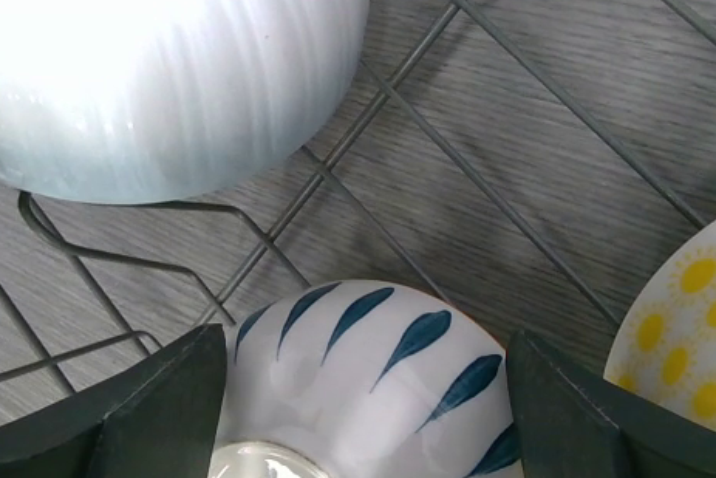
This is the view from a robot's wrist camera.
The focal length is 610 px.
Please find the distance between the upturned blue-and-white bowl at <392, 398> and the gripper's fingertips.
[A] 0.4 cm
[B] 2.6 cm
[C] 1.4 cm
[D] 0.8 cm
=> B
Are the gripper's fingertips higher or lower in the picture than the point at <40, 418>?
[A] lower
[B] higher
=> B
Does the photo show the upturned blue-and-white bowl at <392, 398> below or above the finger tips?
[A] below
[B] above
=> A
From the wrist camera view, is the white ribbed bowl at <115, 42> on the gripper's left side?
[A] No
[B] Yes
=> B
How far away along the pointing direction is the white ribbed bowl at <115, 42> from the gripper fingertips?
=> 1.9 cm.
